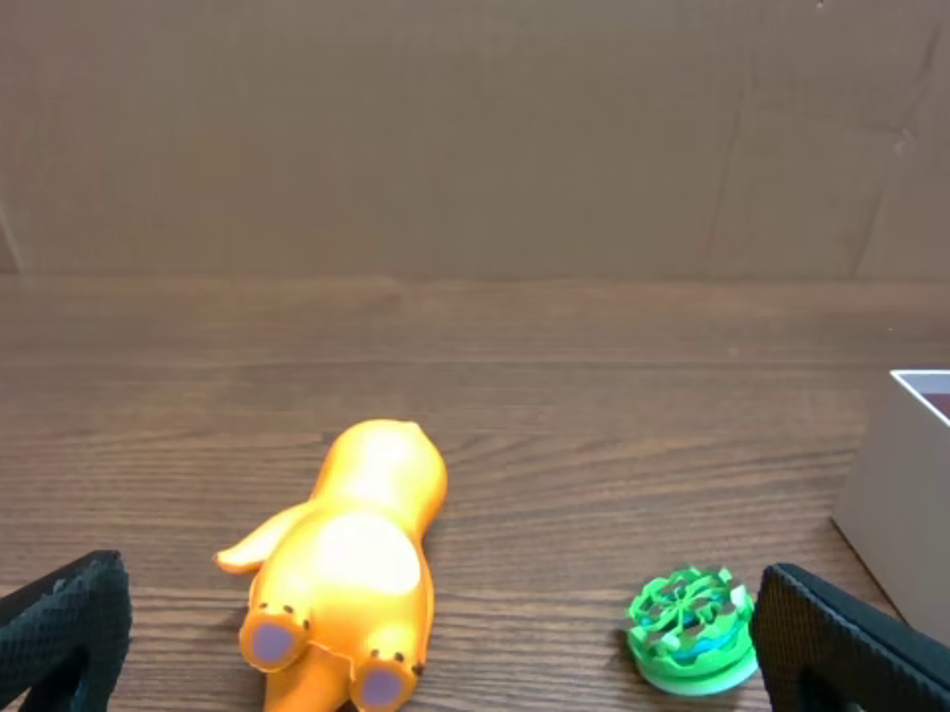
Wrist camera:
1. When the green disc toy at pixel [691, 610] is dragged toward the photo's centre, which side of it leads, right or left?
left
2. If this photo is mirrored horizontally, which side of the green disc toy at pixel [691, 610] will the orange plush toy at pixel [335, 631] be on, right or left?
right
